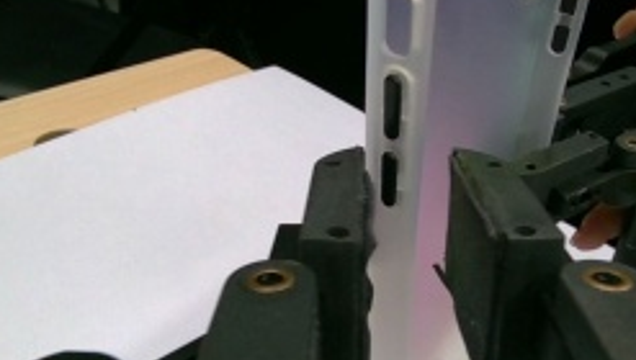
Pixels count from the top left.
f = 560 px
d(point column 475, row 276, point column 21, row 27) (centimeters): 111.1
distant one of point column 21, row 27, point column 194, row 291: point column 21, row 27
point column 45, row 286 depth (from camera) (centimeters): 34.5
